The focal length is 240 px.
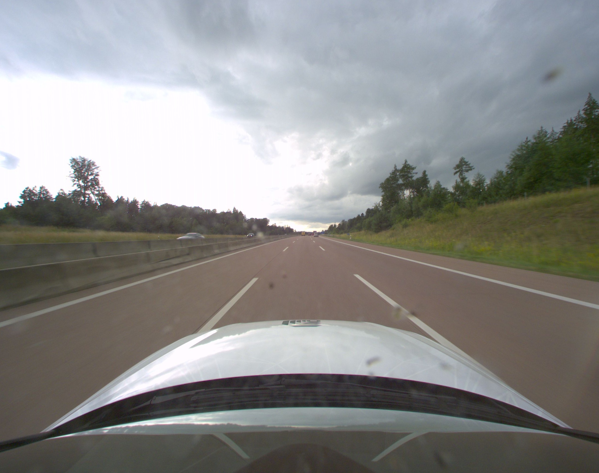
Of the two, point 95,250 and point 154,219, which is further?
point 154,219

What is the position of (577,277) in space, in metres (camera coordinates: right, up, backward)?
(8.76, -1.27, -7.50)

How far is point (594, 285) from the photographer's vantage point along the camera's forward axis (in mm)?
6440

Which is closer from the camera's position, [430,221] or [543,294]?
[543,294]

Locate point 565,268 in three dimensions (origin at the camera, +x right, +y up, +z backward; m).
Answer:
(10.01, -1.18, -8.97)

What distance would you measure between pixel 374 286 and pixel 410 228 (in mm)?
30797

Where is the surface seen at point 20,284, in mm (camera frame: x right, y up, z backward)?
(-6312, -1062, -5319)

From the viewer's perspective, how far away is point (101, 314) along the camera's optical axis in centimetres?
459

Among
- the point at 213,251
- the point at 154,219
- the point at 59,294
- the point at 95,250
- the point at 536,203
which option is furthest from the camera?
the point at 154,219

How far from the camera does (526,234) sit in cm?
1522

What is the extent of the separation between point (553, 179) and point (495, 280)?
2864cm

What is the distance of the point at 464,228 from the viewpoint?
22.1 metres

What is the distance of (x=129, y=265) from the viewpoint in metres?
8.63

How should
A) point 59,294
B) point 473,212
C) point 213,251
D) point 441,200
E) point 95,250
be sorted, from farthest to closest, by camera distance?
1. point 441,200
2. point 473,212
3. point 213,251
4. point 95,250
5. point 59,294

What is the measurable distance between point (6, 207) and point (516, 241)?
254 feet

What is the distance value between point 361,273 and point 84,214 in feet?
237

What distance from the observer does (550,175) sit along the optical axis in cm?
2533

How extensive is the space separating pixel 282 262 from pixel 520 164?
34.5m

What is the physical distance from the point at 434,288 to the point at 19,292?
9.85m

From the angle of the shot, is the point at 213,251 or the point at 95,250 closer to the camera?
the point at 95,250

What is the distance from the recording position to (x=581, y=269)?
935 centimetres

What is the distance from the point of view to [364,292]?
5.96 meters

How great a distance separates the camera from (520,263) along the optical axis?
1004cm
